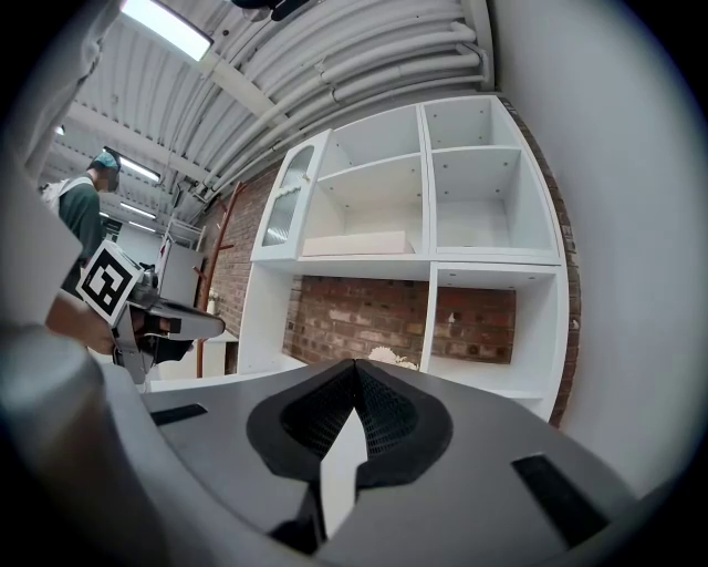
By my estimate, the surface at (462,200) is 54.1 centimetres from the camera.
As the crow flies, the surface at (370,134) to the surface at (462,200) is 49.5 centimetres.
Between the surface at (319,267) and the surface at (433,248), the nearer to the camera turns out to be the surface at (433,248).
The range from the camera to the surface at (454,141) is 54.5 centimetres.
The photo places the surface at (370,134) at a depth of 61.4 centimetres.
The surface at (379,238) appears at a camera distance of 40.4 centimetres.
